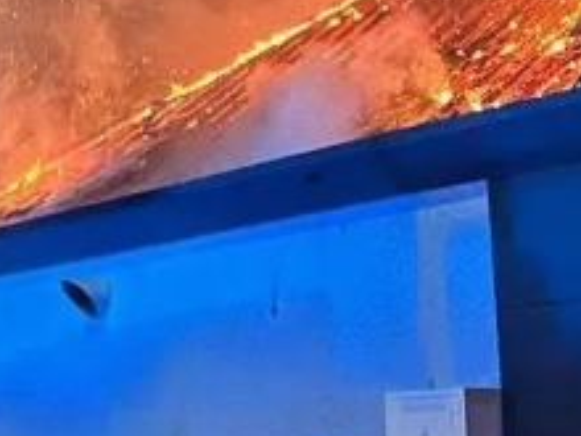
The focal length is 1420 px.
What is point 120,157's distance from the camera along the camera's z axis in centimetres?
1543

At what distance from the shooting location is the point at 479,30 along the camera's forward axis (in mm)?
13068

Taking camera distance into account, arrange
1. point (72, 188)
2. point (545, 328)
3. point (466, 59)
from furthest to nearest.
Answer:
point (72, 188) → point (466, 59) → point (545, 328)

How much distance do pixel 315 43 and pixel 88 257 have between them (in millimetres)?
3804

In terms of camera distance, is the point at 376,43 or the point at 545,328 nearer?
the point at 545,328

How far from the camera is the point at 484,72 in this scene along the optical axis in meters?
11.6

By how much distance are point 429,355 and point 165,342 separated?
3.06m

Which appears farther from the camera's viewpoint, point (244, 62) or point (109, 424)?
point (244, 62)

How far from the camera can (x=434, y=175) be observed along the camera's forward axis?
34.9ft

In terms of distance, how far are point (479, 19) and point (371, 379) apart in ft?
13.0

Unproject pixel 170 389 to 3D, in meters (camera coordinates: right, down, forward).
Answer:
(-1.09, 1.55, 12.95)

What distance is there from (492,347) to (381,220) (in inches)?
60.8

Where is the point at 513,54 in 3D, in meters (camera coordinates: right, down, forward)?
(1.85, -1.35, 11.65)

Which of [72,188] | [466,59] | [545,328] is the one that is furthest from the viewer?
[72,188]

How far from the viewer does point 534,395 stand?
393 inches

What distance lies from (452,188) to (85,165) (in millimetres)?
6565

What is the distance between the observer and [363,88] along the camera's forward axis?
12790mm

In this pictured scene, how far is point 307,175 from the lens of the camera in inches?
437

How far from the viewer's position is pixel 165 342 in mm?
13054

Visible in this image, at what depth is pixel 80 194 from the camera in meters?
14.1

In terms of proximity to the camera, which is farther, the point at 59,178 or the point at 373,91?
the point at 59,178

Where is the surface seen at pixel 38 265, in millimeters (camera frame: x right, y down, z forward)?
(-2500, 467, 14104)

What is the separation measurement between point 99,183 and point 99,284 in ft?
3.76
